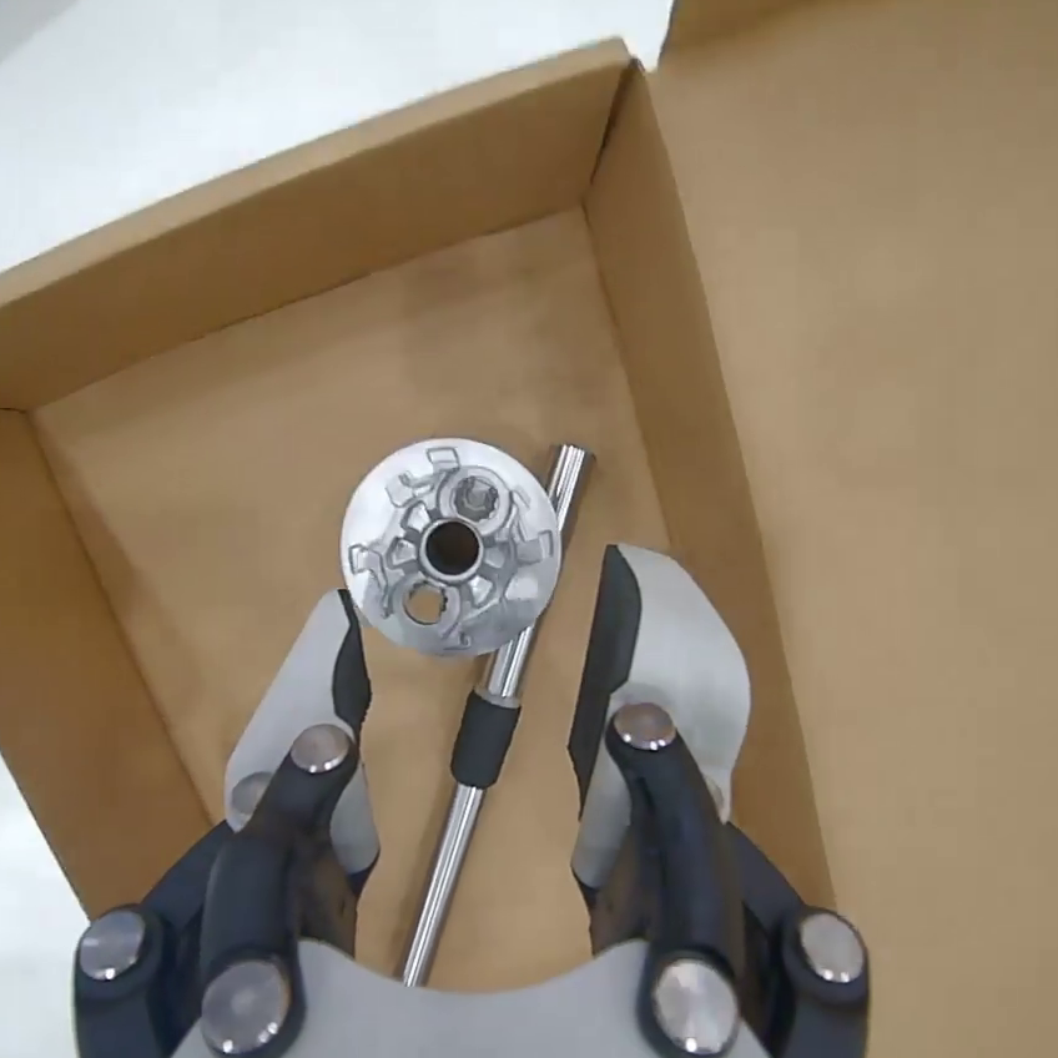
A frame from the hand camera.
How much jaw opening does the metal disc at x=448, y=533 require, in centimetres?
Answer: 5.7 centimetres
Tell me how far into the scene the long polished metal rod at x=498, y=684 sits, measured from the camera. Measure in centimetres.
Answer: 20.7 centimetres
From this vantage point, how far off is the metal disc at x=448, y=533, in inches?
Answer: 6.1 inches
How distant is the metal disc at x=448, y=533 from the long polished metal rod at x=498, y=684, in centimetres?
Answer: 7.4 centimetres
